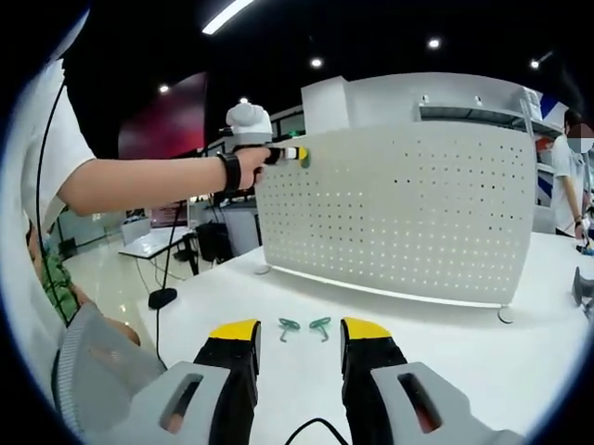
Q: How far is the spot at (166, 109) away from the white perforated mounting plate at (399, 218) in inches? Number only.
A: 35.6
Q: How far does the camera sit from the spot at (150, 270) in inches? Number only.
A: 94.1
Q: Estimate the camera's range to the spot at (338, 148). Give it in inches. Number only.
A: 15.4
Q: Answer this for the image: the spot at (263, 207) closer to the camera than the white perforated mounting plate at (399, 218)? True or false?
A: False.
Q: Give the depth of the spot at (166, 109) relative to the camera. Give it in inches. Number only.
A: 21.8
